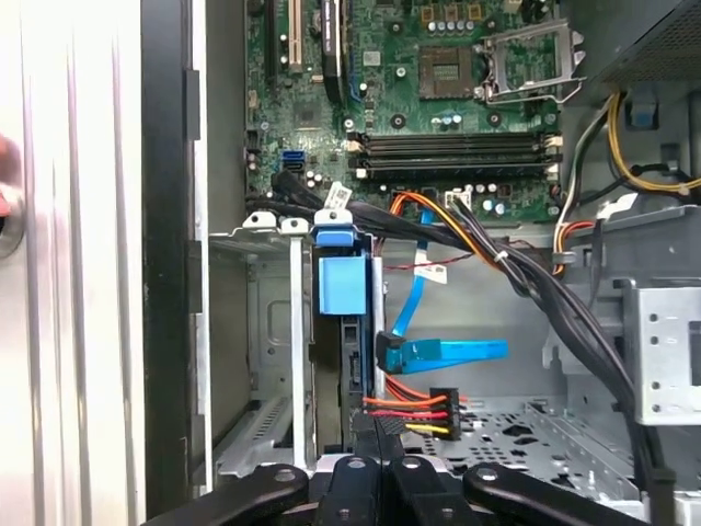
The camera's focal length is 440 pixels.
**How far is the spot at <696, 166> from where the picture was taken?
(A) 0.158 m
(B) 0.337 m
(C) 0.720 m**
(B) 0.337 m

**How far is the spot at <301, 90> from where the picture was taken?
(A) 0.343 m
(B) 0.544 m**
(A) 0.343 m

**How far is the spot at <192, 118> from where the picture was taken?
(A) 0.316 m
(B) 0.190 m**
(B) 0.190 m

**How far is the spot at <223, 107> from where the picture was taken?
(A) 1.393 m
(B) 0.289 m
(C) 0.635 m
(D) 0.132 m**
(B) 0.289 m

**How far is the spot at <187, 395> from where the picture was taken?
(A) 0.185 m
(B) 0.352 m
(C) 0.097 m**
(A) 0.185 m

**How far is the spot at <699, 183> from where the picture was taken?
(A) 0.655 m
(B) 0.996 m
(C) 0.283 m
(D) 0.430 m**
(C) 0.283 m

